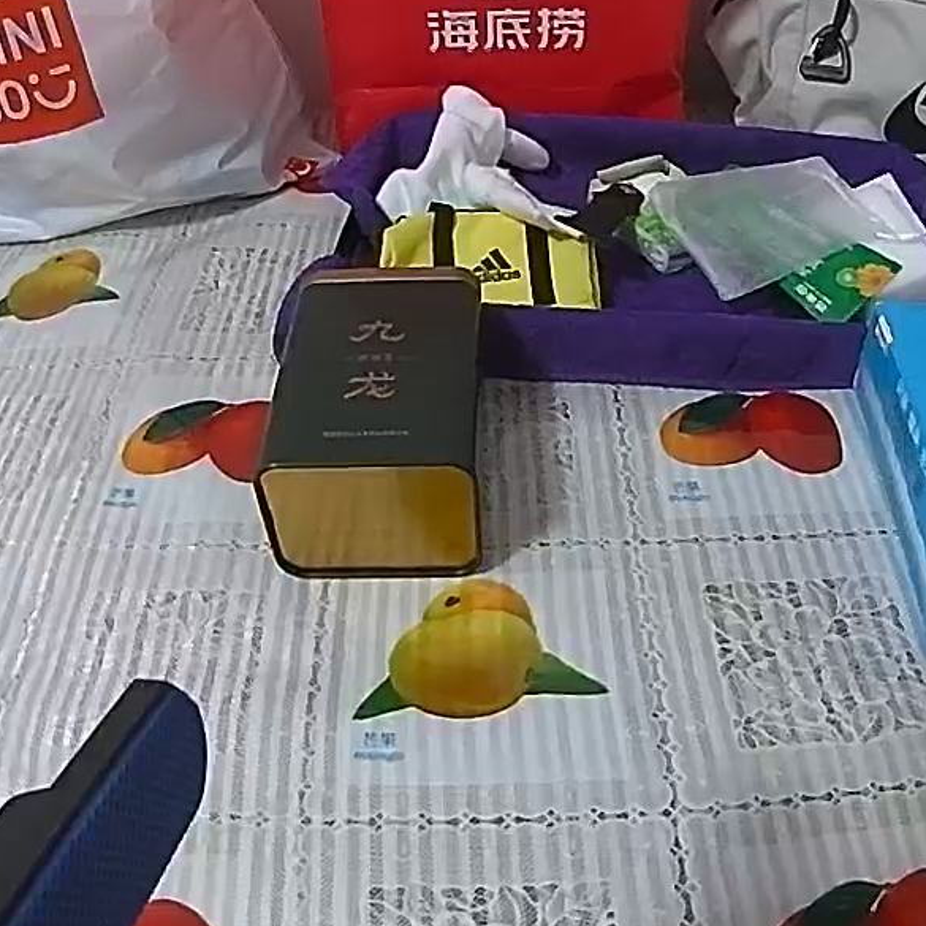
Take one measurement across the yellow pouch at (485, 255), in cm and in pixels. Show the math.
True size: about 10.8 cm
Opposite edges: (390, 227), (598, 289)
Size in pixels = sqrt((598 - 390)^2 + (289 - 227)^2) = 217 px
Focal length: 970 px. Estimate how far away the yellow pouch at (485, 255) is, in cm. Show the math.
Distance = focal length * true size / size in pixels = 970 * 10.8 / 217 = 48.3 cm
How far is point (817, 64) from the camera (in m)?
0.59
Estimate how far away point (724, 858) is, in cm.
28.9
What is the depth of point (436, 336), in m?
0.38
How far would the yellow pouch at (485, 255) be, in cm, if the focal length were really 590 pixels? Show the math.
Distance = focal length * true size / size in pixels = 590 * 10.8 / 217 = 29.4 cm
